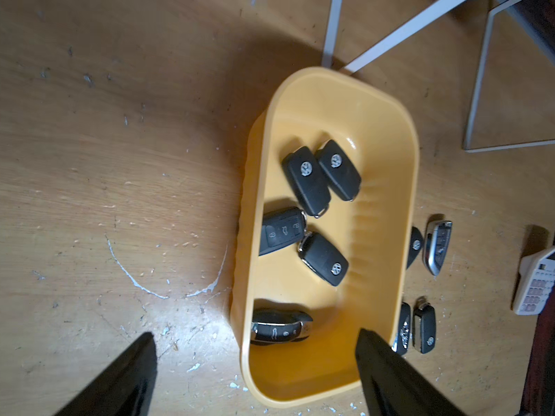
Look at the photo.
The axial distance from the jaws to the black car key at 301,169 is 0.161 meters.
Measured sideways from the fingers, the position of the black car key at 301,169 is 0.048 meters right.
The tool-frame vertical offset from the gripper line to the black car key at 301,169 comes out to 0.017 meters up.
